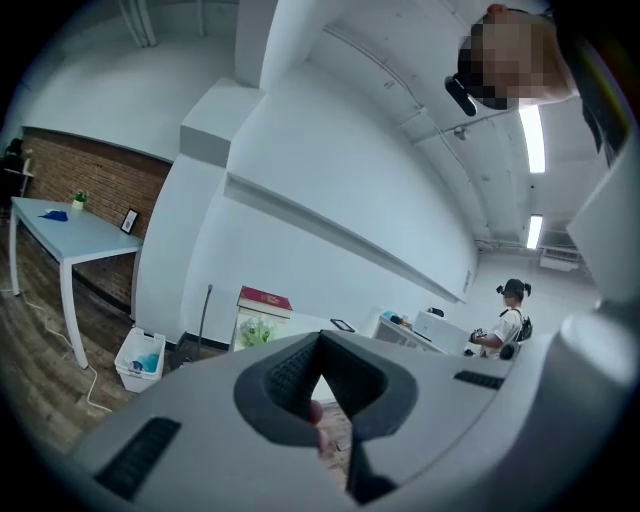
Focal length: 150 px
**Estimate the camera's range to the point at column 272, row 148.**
99.9 cm or so.

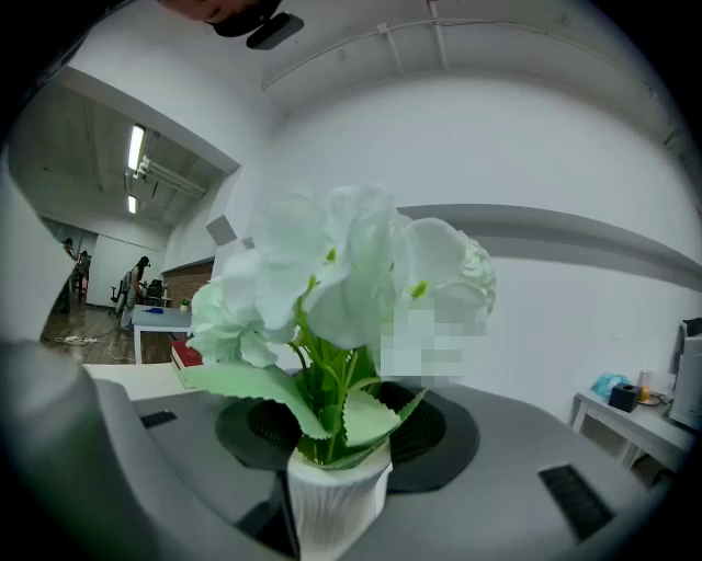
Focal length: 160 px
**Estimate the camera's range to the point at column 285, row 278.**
7.8 cm or so.

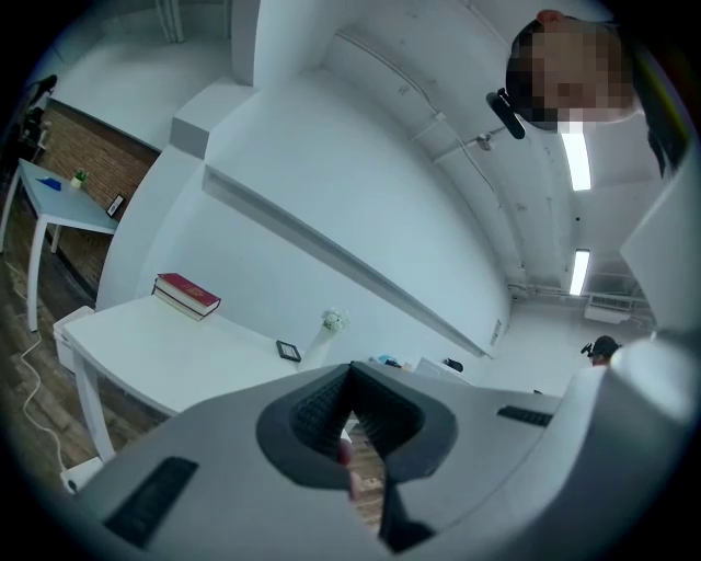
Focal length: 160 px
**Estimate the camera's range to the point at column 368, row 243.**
134.0 cm or so.

